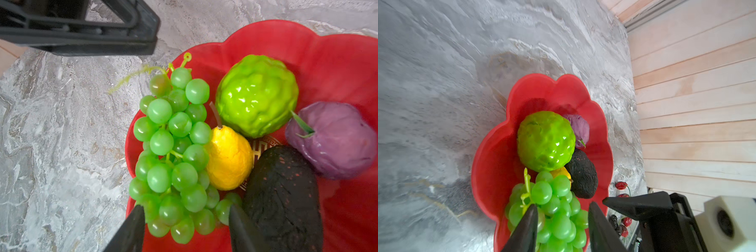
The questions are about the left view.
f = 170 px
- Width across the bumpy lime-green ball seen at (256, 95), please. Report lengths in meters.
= 0.062
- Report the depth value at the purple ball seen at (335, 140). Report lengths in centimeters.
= 12.0
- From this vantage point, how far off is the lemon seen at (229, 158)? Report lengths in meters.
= 0.138
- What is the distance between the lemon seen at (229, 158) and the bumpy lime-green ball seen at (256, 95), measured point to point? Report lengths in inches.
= 2.0
